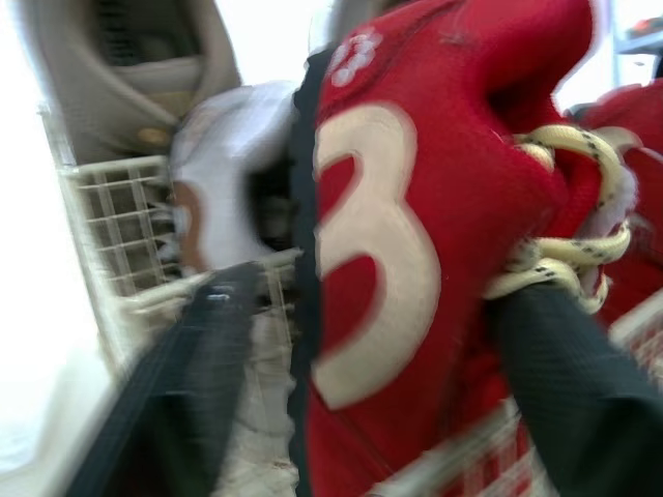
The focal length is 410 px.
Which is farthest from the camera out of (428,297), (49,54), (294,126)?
(49,54)

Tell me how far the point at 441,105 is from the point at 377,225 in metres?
0.025

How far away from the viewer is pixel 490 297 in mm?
83

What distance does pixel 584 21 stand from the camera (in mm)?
82

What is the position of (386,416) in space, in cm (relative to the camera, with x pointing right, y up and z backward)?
(1.1, -3.5, -8.3)

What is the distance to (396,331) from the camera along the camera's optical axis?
7.7cm

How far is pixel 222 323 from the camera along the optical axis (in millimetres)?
80

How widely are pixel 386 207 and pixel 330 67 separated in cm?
4.5

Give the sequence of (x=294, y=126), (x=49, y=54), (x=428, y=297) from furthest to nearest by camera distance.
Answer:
(x=49, y=54), (x=294, y=126), (x=428, y=297)

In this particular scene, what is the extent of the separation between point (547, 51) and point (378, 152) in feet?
0.137

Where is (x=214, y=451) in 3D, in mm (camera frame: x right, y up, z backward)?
(-20, -34, -67)

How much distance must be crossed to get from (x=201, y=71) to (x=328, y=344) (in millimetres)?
149

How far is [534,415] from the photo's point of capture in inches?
2.86

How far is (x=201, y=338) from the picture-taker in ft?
0.236

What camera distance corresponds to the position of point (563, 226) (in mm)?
86

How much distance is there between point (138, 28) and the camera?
0.183 m

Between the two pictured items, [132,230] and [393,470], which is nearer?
[393,470]

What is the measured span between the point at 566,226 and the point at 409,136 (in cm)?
4.0

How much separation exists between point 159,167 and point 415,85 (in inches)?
5.46

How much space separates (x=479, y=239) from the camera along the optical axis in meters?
0.069

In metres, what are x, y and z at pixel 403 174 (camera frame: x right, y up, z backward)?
(0.013, 0.014, -0.077)

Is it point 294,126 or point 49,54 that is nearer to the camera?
point 294,126
